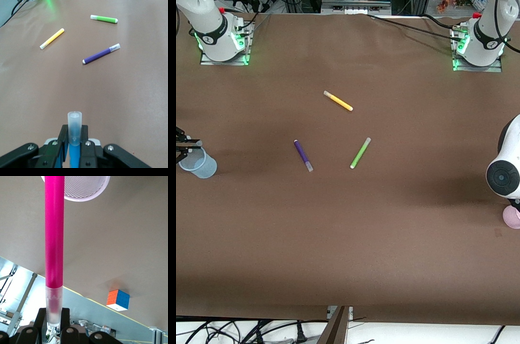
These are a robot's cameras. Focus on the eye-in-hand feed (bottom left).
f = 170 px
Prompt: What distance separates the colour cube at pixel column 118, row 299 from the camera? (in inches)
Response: That's 24.9 in.

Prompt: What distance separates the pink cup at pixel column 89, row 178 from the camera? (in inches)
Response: That's 9.6 in.

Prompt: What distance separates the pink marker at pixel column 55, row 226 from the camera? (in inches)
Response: That's 4.7 in.

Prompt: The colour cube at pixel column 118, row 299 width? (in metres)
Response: About 0.083 m across.

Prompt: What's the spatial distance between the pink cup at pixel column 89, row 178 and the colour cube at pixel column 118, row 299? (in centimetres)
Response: Around 50.8 cm, point to point.

